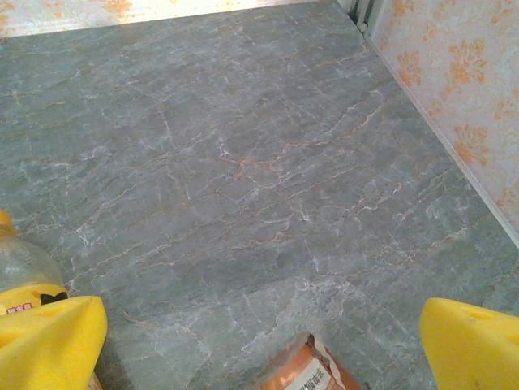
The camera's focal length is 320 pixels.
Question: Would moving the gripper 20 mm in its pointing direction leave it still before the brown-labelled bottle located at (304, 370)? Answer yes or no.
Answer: yes

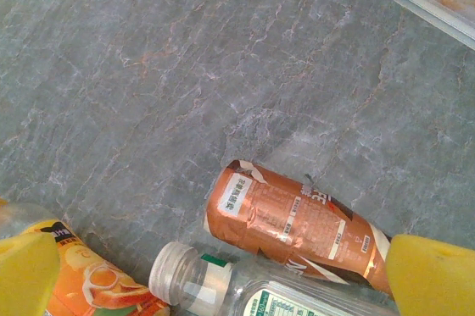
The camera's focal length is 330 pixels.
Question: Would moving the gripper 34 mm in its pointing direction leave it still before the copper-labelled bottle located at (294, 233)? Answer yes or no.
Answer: yes

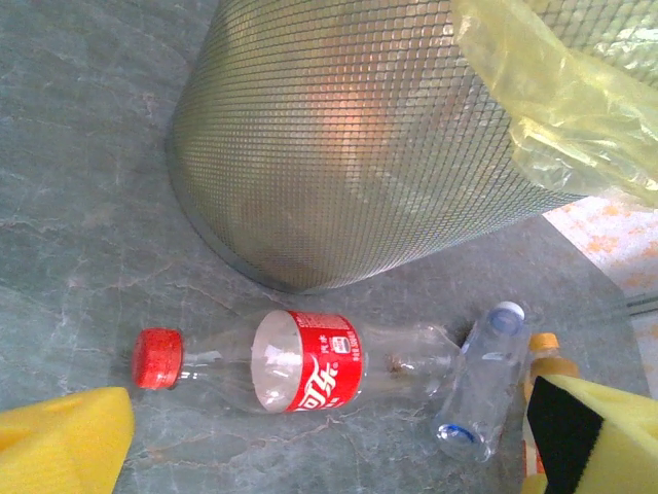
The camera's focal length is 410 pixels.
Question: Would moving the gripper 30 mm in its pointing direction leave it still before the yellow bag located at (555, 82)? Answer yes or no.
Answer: yes

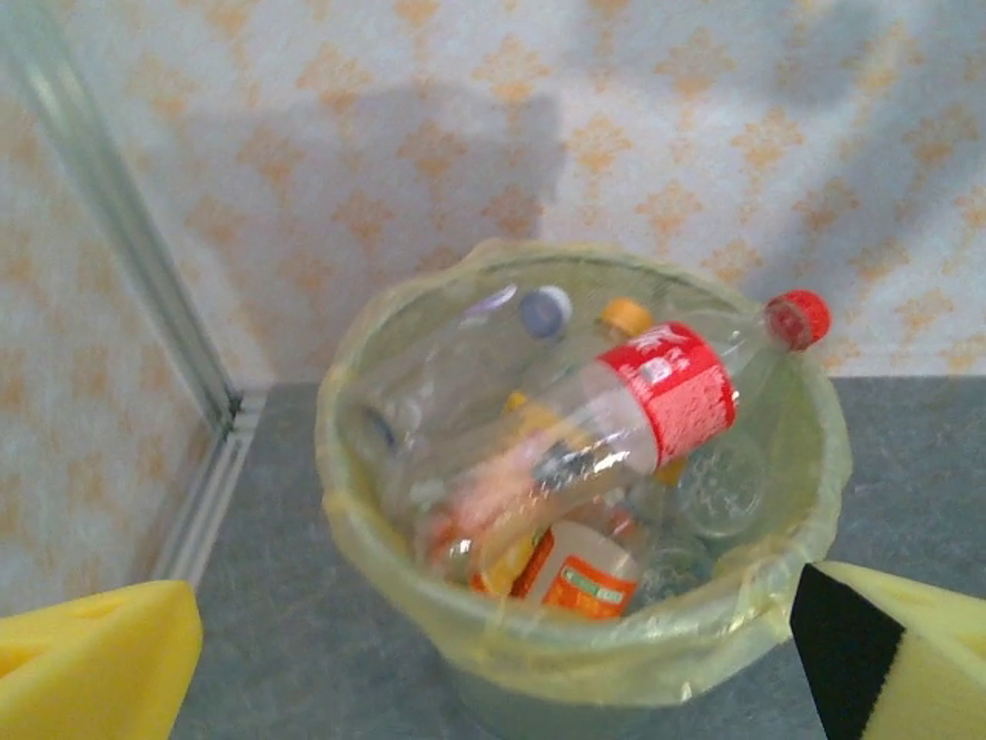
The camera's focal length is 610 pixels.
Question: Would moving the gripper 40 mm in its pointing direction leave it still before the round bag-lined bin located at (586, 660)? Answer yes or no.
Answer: yes

